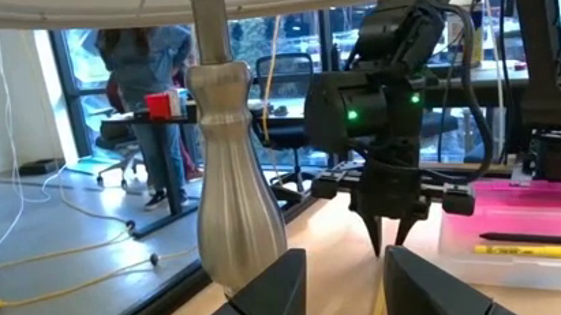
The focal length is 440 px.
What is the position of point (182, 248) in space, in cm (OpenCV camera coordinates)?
(-57.8, 54.6, 261.9)

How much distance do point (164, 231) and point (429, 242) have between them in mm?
2601

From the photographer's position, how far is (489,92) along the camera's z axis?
3.124 ft

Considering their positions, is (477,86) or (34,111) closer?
(477,86)

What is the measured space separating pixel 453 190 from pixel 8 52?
5.188 m

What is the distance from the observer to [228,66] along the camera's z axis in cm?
26.2

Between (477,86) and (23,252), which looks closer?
(477,86)

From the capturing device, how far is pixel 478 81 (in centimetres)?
96.3

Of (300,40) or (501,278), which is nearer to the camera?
(501,278)

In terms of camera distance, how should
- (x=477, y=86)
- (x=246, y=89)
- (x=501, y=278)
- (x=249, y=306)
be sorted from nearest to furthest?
1. (x=249, y=306)
2. (x=246, y=89)
3. (x=501, y=278)
4. (x=477, y=86)

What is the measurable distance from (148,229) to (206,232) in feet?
9.088

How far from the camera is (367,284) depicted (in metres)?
0.477

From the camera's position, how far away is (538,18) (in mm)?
563

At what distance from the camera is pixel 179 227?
2964 mm

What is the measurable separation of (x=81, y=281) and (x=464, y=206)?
234.1cm

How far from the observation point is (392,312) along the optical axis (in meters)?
0.093

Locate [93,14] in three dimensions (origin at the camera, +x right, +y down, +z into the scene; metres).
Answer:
(-0.133, -0.102, 0.331)

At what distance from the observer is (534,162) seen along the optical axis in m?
0.667

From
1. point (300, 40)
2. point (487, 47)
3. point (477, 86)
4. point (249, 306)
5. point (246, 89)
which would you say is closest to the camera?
point (249, 306)

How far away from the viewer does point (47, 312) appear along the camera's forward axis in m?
2.065

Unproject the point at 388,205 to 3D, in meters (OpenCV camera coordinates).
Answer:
(0.113, 0.050, 0.454)

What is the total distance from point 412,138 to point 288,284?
1.277 ft

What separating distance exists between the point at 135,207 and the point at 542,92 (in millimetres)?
3215
